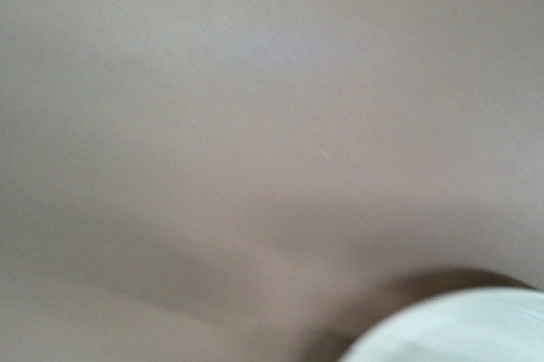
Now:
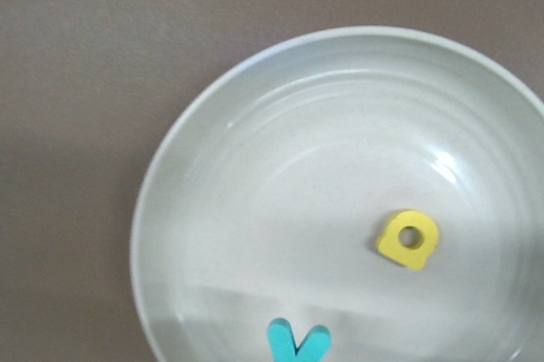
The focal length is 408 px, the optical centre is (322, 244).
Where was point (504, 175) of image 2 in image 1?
out of view
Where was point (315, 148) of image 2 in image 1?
[462, 341]
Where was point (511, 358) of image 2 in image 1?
out of view
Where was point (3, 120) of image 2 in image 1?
[227, 273]
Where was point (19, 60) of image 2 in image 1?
[253, 235]
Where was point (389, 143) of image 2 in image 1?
[517, 347]
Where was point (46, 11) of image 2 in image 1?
[285, 206]
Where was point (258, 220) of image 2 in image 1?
out of view
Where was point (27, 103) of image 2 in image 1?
[249, 265]
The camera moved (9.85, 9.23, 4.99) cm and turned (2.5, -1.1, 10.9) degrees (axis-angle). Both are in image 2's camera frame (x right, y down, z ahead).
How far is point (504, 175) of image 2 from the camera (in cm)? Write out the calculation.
Same point in image 1: out of view, so can't triangulate
Depth ≈ 18.0 cm
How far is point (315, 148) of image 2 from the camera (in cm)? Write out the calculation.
Same point in image 1: (462, 341)
Lens distortion: small
Without the rotation = (462, 341) rotated by (-2.5, 1.1, -10.9) degrees = (490, 331)
Disparity in y = 331 − 148 = 183 px
Pixels from centre = 331 − 244 = 87 px
Depth = (focal length × move down − pixels from centre × move ahead) / disparity = (408 × 9.23 − 87 × 4.99) / 183 = (3765.84 − 434.13) / 183 = 3331.71 / 183 = 18.2 cm
